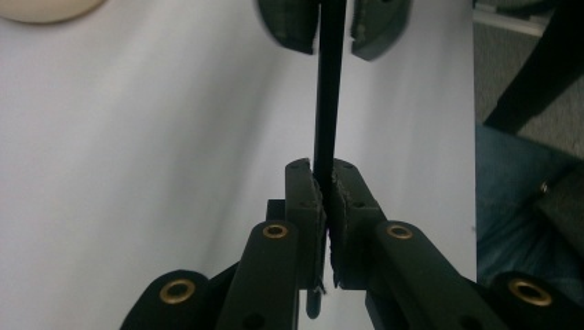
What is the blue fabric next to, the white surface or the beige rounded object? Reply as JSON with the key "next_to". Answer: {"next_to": "white surface"}
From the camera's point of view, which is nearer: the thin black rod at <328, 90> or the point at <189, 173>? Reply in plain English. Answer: Of the thin black rod at <328, 90> and the point at <189, 173>, the one in front from the camera's view is the thin black rod at <328, 90>.
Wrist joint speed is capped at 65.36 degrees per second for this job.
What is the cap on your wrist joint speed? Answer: 65.36 degrees per second
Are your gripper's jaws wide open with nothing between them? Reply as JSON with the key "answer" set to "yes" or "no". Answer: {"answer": "no"}
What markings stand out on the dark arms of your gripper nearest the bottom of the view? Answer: brass-coloured rings
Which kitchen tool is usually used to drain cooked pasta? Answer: a colander
